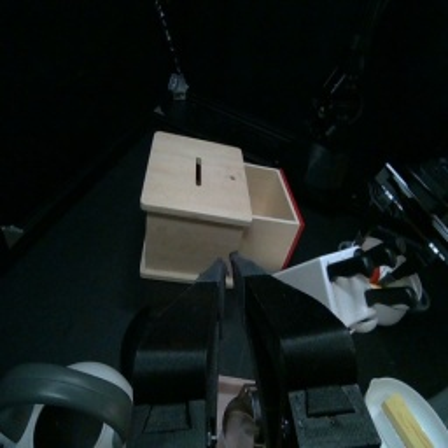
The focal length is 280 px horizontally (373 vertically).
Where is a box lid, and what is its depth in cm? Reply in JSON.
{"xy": [186, 175], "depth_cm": 36.6}
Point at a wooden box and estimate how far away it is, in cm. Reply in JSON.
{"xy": [195, 200], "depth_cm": 34.1}
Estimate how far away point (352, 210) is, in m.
0.62
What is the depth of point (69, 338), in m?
0.33
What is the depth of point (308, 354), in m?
0.07
